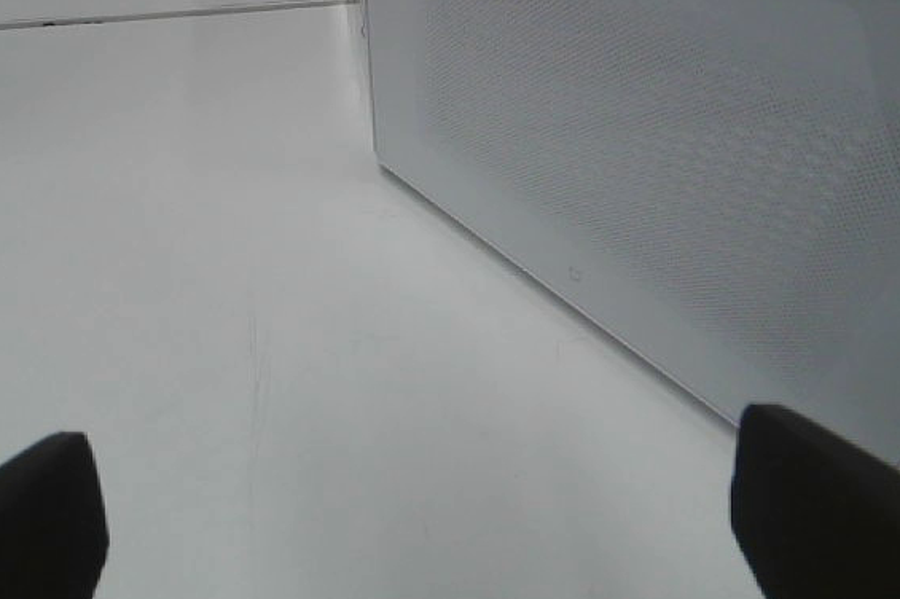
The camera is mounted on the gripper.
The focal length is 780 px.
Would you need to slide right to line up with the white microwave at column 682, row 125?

yes

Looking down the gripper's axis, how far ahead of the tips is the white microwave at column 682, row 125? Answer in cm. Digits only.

21.6

